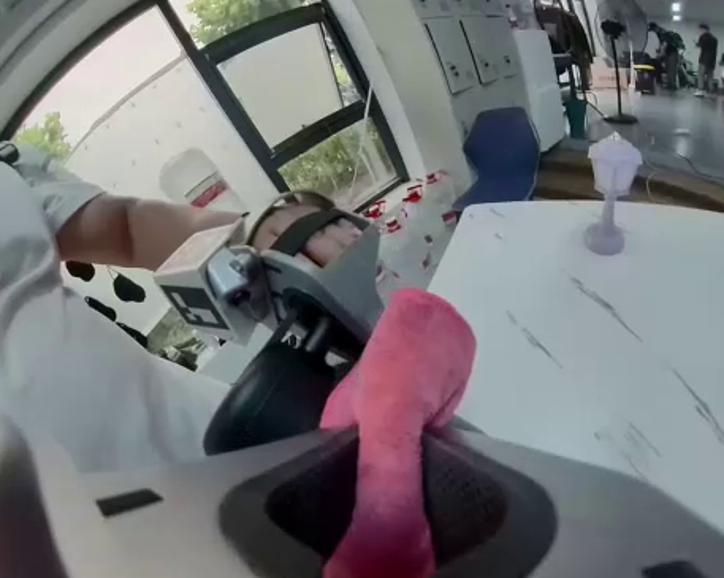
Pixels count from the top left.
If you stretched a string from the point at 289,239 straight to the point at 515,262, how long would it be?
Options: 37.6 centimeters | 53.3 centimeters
37.6 centimeters
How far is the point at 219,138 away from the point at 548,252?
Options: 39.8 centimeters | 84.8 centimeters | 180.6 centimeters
180.6 centimeters
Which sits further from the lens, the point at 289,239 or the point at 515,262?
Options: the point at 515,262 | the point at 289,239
the point at 515,262
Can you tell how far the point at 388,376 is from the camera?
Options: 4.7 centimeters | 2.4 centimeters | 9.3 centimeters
9.3 centimeters
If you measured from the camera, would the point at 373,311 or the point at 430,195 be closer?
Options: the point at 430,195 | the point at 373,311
the point at 373,311
